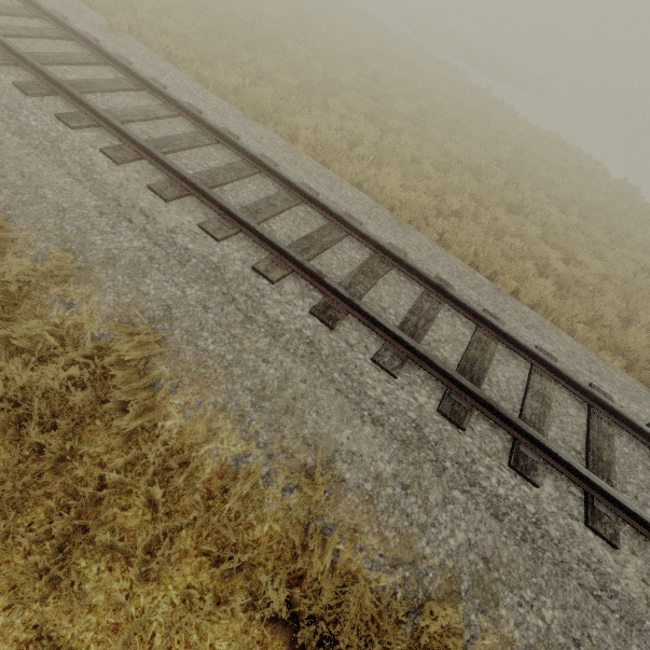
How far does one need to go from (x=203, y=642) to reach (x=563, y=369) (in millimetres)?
5424

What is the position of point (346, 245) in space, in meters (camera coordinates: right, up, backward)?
(0.36, 1.32, -5.69)

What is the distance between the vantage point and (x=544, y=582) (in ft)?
11.2

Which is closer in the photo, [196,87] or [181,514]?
[181,514]

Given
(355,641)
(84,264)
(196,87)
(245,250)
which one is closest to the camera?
(355,641)

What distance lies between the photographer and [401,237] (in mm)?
6714

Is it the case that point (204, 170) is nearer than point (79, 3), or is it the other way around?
point (204, 170)

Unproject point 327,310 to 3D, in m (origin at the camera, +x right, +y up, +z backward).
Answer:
(0.03, 0.18, -4.51)

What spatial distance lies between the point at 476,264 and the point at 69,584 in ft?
25.8

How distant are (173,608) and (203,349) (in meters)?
2.27

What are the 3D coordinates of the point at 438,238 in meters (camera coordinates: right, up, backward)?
(2.77, 2.11, -8.36)

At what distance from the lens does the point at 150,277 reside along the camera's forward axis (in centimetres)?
419

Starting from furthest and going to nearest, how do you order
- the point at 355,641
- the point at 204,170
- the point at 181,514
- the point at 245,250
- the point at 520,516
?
the point at 204,170 > the point at 245,250 > the point at 520,516 > the point at 181,514 > the point at 355,641

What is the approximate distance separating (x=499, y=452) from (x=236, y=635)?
3210 mm

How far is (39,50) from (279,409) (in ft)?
26.3

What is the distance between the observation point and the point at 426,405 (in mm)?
4128

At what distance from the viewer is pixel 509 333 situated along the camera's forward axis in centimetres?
521

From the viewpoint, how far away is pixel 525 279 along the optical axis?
7495 millimetres

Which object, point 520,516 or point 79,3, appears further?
point 79,3

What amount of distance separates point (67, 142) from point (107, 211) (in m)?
1.45

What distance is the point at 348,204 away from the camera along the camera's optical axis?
685 centimetres

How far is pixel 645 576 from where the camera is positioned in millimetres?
3642

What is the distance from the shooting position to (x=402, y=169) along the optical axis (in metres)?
9.45
